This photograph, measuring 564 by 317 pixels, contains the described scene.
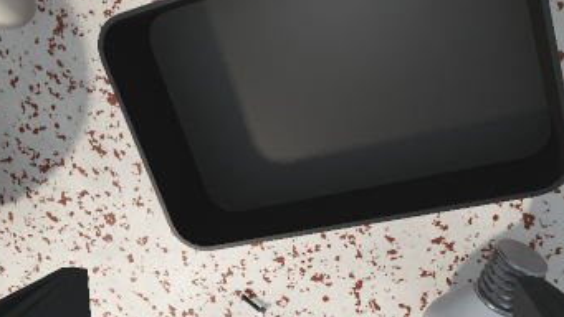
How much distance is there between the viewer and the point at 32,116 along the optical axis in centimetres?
30.9

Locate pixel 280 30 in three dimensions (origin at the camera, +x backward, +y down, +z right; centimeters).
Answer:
(-23.7, -6.4, 0.0)

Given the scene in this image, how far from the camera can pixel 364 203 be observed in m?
0.236

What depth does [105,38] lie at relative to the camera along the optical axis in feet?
0.751

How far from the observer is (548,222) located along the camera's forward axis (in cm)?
23.2

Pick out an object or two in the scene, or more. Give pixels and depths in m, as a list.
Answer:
- tray (351, 83): 0.235 m

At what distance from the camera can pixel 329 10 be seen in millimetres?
225

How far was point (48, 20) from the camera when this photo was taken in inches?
11.05

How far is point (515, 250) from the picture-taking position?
216mm

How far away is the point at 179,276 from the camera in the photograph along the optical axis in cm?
32.1
